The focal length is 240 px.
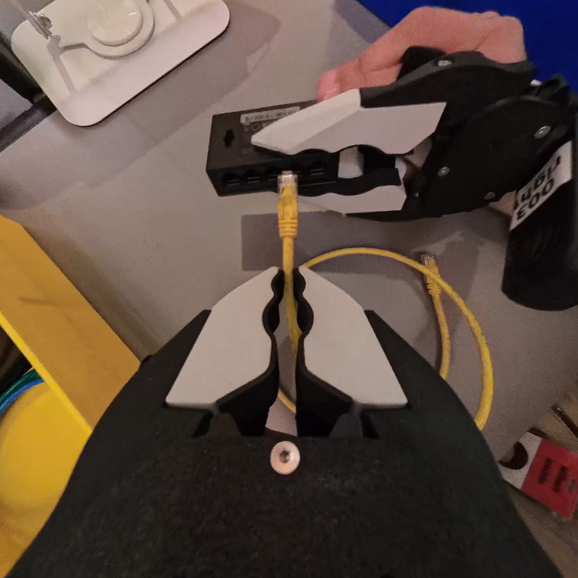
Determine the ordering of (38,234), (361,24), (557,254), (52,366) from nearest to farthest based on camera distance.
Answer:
(557,254) < (52,366) < (38,234) < (361,24)

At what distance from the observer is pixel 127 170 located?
266 mm

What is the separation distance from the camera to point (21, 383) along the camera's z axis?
0.744ft

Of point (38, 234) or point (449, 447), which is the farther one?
point (38, 234)

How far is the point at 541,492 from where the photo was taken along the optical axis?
0.22m

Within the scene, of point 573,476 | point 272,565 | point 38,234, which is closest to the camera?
point 272,565

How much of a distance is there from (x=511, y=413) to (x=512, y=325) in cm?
8.1

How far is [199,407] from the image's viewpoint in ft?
0.20

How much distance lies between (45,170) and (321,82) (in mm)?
315

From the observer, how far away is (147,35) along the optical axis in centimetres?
27.7

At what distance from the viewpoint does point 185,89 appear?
276 mm

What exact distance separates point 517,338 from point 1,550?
1.648 ft

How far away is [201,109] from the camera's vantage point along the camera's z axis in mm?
273

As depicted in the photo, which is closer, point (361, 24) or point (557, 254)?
point (557, 254)

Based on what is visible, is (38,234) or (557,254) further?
(38,234)

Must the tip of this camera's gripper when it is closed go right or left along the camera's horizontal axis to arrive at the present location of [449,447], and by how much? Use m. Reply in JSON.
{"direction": "right", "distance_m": 0.037}

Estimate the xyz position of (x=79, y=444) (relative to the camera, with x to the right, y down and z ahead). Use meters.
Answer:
(-0.197, 0.146, 0.228)

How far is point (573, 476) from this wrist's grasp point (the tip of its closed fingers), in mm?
315

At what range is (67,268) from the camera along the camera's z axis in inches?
9.98

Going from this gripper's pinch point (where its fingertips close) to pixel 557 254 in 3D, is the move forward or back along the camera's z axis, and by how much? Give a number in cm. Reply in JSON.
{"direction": "back", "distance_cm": 4.5}

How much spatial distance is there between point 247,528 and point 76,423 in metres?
0.29

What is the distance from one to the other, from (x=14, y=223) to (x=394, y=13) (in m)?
0.46

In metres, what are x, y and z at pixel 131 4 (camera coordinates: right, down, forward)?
(-0.181, -0.325, 0.278)

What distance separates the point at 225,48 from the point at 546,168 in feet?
1.11

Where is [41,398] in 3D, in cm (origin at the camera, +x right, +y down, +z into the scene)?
(-23.9, 10.5, 23.4)

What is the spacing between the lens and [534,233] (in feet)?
0.38

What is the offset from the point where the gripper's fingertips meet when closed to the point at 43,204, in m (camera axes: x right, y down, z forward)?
(-0.265, -0.082, 0.121)
